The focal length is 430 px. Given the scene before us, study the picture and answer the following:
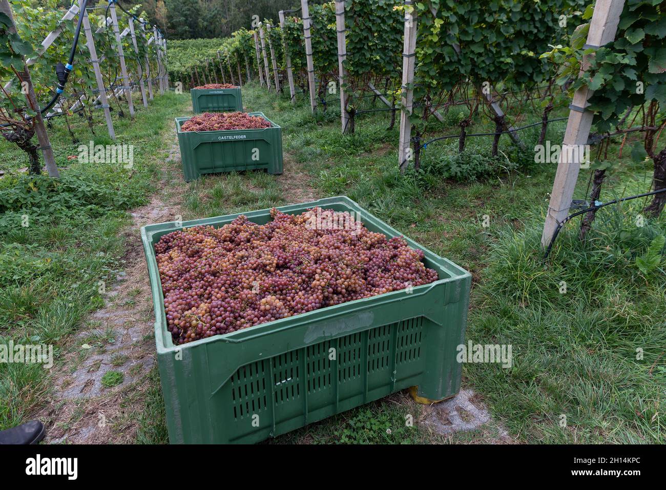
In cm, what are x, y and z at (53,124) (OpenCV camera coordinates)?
(-680, -294, 1044)

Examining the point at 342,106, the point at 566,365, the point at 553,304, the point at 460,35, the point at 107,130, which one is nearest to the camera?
the point at 566,365

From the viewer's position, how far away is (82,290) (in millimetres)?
3686

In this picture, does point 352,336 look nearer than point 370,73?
Yes

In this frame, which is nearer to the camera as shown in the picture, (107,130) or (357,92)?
(107,130)

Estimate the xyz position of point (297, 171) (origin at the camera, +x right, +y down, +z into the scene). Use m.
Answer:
(-0.61, -1.26, 7.34)

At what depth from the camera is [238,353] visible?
184cm

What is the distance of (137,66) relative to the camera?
49.2 ft

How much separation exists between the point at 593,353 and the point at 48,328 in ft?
12.6

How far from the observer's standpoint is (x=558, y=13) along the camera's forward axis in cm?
611

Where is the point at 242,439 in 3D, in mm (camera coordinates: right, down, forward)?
(-438, 943, 2078)

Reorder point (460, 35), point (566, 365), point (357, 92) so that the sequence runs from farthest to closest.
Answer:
point (357, 92), point (460, 35), point (566, 365)

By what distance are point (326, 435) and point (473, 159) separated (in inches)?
185

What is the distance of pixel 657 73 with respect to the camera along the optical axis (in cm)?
312

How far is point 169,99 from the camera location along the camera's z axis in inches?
701

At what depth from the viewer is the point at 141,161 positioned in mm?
7750

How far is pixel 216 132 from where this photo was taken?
6.41m

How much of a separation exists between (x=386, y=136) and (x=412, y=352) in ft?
21.5

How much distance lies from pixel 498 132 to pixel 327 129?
4391 mm

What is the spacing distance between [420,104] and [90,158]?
19.4 ft

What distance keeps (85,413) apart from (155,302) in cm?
105

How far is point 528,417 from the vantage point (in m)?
2.47

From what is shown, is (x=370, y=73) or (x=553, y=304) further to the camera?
(x=370, y=73)
